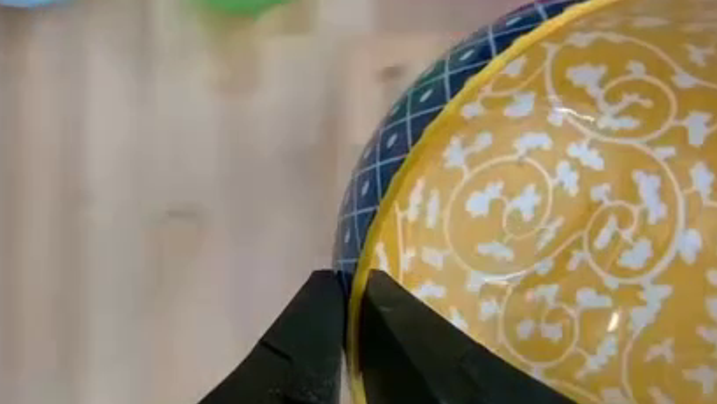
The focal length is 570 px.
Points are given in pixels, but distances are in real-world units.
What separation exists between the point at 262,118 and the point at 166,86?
0.080 meters

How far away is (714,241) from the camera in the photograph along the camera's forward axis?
0.151m

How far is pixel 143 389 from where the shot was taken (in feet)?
1.287

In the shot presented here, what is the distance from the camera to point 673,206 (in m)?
0.152

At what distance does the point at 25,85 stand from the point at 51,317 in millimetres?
182

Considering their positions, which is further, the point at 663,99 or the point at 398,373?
the point at 663,99

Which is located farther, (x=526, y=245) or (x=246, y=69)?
(x=246, y=69)

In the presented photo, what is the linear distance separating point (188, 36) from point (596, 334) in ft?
1.294

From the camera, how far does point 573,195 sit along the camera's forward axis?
0.151 metres

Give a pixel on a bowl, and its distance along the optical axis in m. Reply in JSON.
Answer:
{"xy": [591, 225], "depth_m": 0.154}

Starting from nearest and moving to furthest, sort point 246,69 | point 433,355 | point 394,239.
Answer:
point 433,355, point 394,239, point 246,69

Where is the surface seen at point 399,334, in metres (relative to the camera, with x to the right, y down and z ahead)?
(0.005, 0.018, 0.080)

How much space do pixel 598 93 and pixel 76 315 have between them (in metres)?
0.379

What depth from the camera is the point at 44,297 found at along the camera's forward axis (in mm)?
395

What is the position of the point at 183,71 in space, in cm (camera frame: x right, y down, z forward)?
(-13.9, -10.3, 44.4)

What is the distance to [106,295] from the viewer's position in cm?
40.1

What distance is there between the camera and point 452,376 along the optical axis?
0.225 ft

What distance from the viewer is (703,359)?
0.149 metres
